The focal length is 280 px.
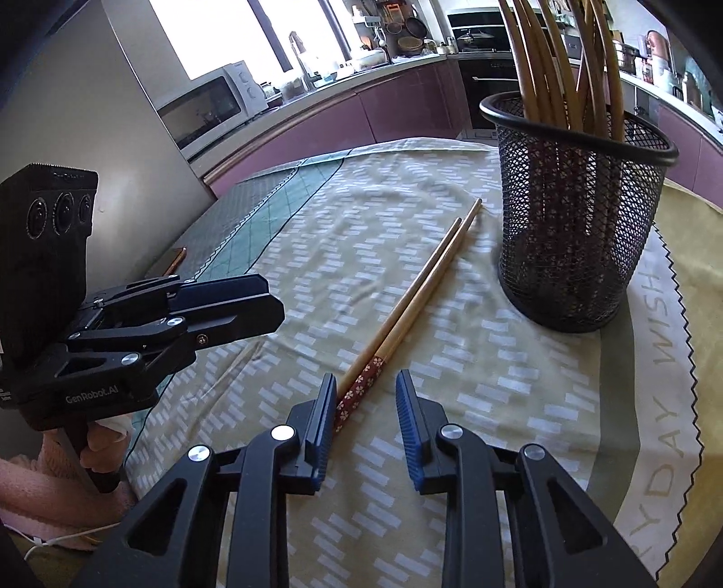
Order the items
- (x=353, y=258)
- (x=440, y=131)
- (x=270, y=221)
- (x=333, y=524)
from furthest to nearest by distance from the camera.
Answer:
1. (x=440, y=131)
2. (x=270, y=221)
3. (x=353, y=258)
4. (x=333, y=524)

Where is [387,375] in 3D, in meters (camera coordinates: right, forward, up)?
(0.012, 0.134, -0.030)

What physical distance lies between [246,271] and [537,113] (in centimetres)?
24.9

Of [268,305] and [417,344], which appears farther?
[417,344]

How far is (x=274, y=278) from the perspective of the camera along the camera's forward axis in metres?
0.214

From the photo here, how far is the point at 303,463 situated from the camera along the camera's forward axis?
6.9 cm

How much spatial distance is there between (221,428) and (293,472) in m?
0.107

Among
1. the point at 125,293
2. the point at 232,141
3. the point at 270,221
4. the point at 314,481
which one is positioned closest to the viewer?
the point at 314,481

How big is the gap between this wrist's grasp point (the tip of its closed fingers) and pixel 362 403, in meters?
0.007

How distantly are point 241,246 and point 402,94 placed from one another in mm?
1376

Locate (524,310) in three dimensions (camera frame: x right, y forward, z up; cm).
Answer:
(8.2, 12.5, 0.2)

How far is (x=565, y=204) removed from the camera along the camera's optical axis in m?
0.071

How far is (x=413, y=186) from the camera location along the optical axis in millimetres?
234

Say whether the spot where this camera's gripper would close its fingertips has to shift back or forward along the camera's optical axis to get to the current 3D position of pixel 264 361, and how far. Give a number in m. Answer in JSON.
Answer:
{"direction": "forward", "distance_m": 0.036}

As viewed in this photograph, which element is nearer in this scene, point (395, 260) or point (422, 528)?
point (422, 528)

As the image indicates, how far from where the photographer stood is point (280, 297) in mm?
197

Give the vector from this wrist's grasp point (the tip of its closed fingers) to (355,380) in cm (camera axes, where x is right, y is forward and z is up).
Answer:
(-0.5, 0.4, 0.4)

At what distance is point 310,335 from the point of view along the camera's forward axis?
0.166 m

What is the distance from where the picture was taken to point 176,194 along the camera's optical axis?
409mm

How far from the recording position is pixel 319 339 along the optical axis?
16.2 cm

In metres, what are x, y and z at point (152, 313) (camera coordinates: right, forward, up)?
(-0.125, 0.130, 0.000)

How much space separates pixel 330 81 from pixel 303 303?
1704 mm

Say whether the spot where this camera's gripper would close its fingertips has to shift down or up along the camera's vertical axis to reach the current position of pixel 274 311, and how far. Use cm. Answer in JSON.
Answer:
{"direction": "up", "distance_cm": 3.7}

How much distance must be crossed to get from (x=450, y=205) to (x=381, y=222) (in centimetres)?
5.8

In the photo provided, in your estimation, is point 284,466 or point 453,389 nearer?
point 284,466

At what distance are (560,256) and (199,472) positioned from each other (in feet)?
0.469

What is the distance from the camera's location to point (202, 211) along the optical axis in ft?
1.534
